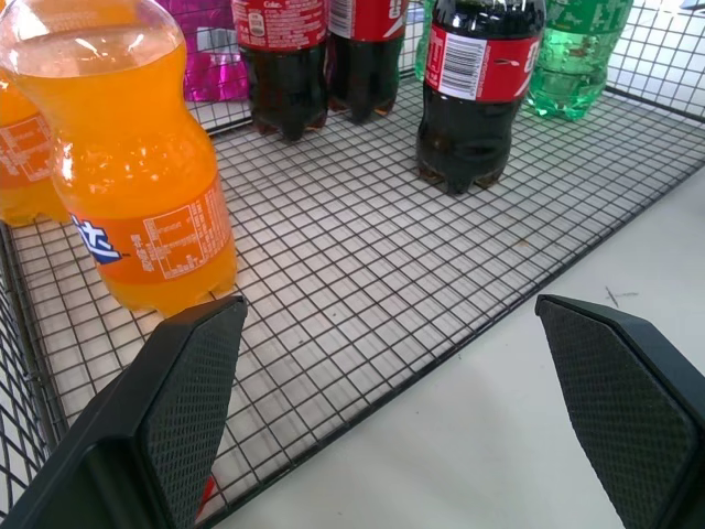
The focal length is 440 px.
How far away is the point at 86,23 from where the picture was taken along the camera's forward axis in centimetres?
13.9

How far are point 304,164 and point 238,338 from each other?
23.7cm

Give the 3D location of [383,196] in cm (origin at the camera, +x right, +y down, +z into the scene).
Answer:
(2.1, -4.7, 29.1)

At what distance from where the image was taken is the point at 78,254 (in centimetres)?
24.8

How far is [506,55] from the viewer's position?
8.96 inches

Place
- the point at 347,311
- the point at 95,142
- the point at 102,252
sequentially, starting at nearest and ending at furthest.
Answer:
1. the point at 95,142
2. the point at 102,252
3. the point at 347,311

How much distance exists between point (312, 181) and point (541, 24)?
0.16 meters

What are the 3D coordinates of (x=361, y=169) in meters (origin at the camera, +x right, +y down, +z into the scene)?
(0.007, -0.071, 0.316)

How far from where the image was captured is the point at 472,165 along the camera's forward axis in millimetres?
273

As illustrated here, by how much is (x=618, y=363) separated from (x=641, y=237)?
23.1 centimetres

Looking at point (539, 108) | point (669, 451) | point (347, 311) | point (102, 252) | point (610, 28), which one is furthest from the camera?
point (539, 108)

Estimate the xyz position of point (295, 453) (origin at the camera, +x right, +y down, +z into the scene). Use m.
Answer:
(-0.022, 0.072, 0.167)

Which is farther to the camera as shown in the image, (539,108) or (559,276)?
(539,108)

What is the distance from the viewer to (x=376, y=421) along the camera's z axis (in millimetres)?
177

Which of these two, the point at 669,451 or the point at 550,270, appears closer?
the point at 669,451

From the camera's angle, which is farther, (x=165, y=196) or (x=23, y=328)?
(x=23, y=328)

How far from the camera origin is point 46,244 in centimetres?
25.4

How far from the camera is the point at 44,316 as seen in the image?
8.47 inches

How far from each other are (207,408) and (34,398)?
15.0cm

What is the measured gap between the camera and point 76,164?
0.16 meters

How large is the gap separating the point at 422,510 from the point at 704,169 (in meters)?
0.33

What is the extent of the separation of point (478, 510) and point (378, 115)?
31.4 centimetres

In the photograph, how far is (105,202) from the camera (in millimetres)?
165
